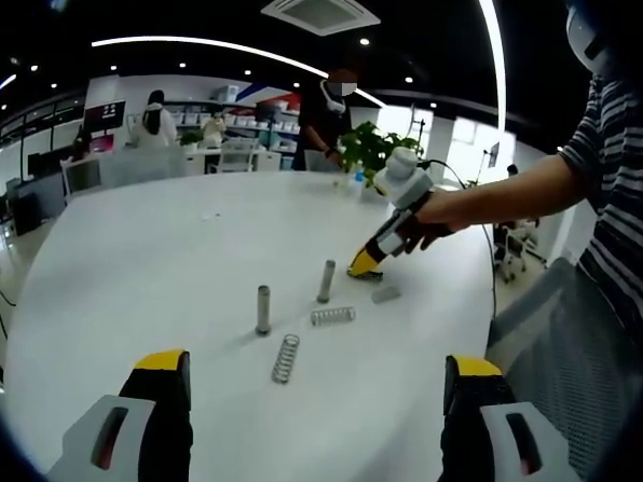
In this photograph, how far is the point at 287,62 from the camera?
11.877ft

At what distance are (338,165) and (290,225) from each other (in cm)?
111.2

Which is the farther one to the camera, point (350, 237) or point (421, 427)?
point (350, 237)

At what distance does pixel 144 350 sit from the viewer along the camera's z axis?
15.5 cm

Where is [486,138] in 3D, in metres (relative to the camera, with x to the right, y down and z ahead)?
(3.440, -2.199, 3.511)

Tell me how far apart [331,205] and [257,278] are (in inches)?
19.15

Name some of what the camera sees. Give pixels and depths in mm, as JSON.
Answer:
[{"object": "pins", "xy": [264, 308], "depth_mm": 206}]

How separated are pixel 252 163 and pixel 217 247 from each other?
2884 millimetres

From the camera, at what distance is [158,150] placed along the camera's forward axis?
0.847 m

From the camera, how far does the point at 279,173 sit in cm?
128.3

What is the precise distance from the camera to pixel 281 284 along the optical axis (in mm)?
309

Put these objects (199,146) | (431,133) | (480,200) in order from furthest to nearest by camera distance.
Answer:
1. (431,133)
2. (199,146)
3. (480,200)

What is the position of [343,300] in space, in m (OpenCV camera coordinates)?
(0.030, 0.080, 0.298)

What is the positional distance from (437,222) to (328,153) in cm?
131.1

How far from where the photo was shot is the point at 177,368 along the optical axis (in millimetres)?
70

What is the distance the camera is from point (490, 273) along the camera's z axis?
45.5cm

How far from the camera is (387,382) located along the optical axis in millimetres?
184

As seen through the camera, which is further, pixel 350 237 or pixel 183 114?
pixel 183 114
